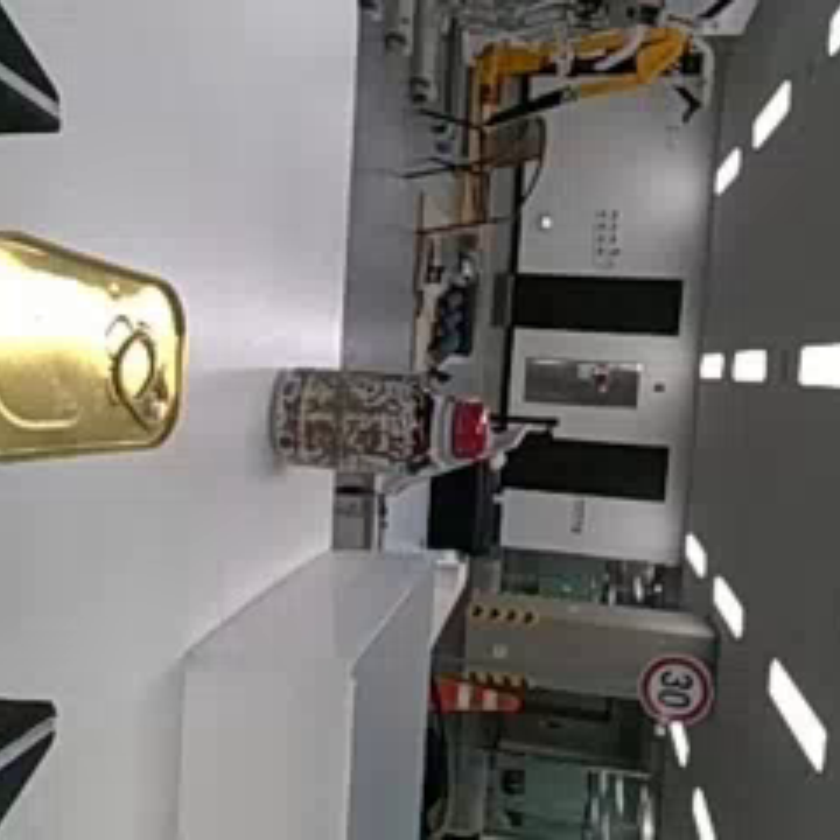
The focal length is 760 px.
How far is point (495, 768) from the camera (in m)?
10.006
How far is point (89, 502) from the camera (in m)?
0.306
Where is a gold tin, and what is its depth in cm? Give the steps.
Pixel: (64, 386)
Endpoints: (64, 250), (64, 453)
Apparent size = 453 - 250 = 203 px
Physical size ≈ 5.3 cm
Depth = focal length × physical size / apparent size = 760 × 5.3 / 203 = 19.8 cm
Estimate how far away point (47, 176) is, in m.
0.269
